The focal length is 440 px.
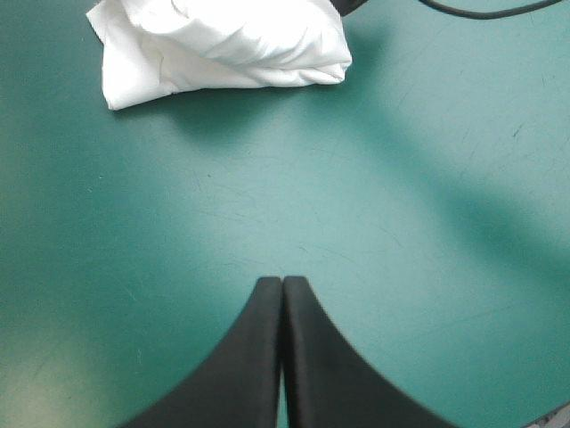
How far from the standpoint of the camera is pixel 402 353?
0.362 metres

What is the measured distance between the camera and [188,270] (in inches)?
14.21

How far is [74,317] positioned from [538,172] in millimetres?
421

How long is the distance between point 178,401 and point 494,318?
0.377 meters

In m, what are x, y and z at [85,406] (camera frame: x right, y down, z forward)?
(-0.145, 0.158, 0.329)

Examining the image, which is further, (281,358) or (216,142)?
(216,142)

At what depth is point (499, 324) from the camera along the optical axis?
37.6 centimetres

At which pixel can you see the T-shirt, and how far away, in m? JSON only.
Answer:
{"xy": [223, 45], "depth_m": 0.363}

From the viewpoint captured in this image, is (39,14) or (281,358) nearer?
(281,358)

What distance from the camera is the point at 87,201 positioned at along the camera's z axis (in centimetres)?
36.7

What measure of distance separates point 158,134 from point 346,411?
0.355 m

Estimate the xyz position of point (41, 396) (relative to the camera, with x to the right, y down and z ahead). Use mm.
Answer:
(-177, 151, 328)

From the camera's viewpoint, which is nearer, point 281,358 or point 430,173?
point 281,358

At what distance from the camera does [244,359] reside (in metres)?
0.077

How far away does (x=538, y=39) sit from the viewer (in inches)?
17.65

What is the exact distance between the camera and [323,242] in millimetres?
378

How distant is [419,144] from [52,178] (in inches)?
12.64

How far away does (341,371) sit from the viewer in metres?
0.074
